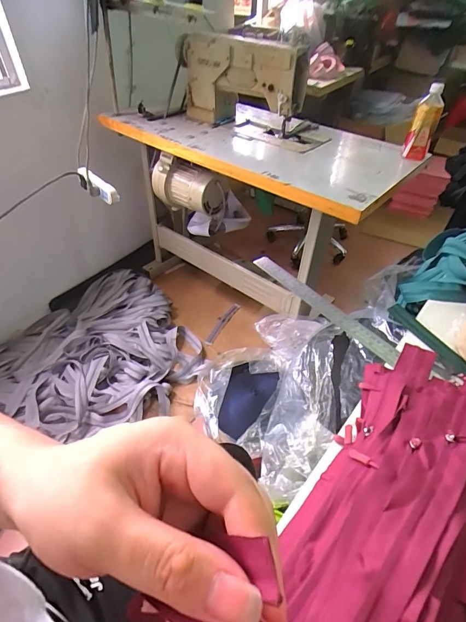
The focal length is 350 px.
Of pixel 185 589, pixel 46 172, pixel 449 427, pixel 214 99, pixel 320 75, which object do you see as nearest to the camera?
pixel 185 589

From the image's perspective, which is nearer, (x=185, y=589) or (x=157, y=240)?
(x=185, y=589)

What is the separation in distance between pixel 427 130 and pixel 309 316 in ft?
2.155

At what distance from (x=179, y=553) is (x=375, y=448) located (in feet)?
0.910

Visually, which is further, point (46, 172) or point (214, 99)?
point (214, 99)

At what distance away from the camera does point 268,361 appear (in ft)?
3.580

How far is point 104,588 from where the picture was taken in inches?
16.75

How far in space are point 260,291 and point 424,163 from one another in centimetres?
65.1

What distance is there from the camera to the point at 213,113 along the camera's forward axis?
1.179 metres

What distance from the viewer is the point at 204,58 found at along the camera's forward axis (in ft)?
3.885

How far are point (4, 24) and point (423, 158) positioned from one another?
3.557ft

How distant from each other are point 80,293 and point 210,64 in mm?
985

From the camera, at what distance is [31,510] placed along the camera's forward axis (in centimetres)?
15.4

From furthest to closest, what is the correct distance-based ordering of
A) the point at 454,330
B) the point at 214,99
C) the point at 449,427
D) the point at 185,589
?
the point at 214,99
the point at 454,330
the point at 449,427
the point at 185,589

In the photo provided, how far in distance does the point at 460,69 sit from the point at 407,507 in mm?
2619

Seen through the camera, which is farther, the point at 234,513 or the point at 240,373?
the point at 240,373

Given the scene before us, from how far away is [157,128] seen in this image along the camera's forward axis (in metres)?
1.042

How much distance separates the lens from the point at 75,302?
1.477 metres

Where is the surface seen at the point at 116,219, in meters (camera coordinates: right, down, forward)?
(-0.454, -0.356, 1.372)

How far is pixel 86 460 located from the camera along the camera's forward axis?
0.525 ft

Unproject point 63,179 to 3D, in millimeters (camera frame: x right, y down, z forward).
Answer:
(-528, -409, 1096)

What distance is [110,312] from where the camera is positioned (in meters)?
1.387

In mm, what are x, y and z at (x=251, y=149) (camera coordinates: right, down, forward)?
(59, -525, 1145)
